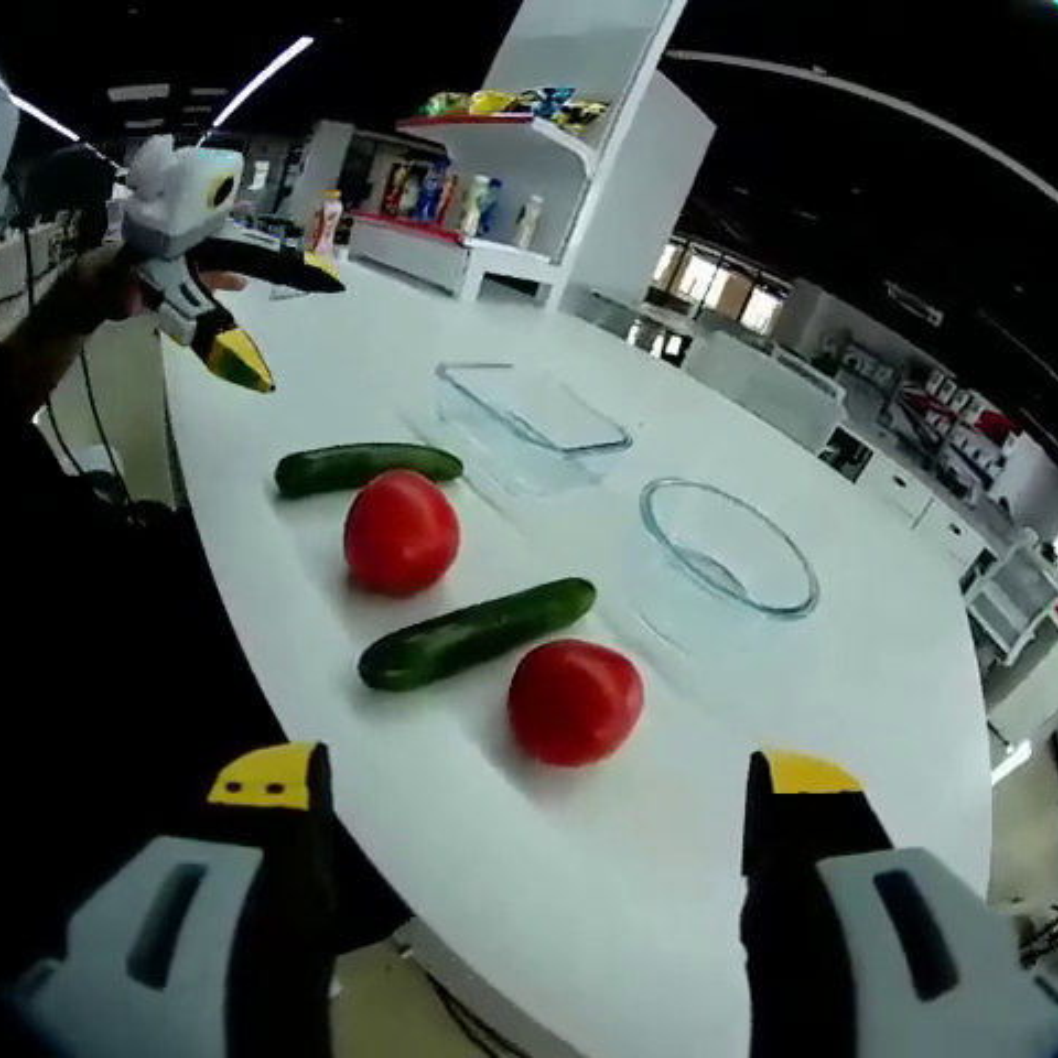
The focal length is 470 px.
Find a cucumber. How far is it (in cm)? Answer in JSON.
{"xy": [430, 651], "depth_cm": 22.3}
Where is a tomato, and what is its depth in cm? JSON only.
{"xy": [576, 693], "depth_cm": 20.3}
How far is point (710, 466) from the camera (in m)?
0.654
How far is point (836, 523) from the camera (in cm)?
68.0
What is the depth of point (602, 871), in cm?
17.9
